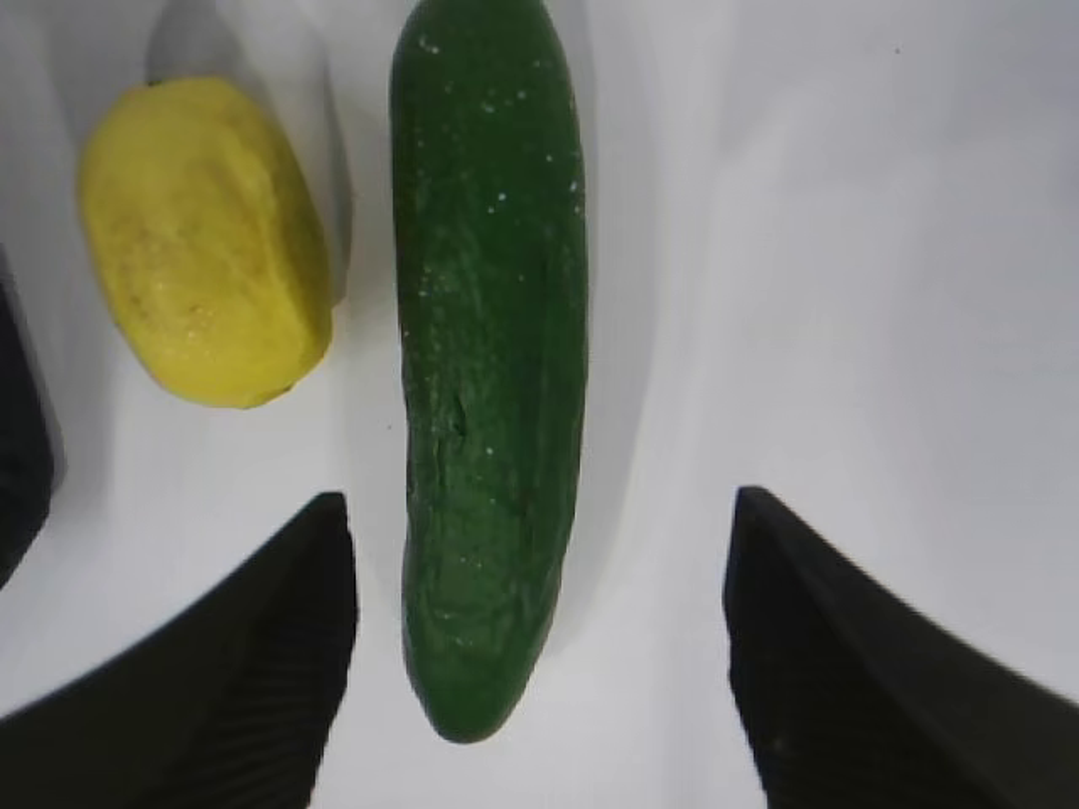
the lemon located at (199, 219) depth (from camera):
6.6 in
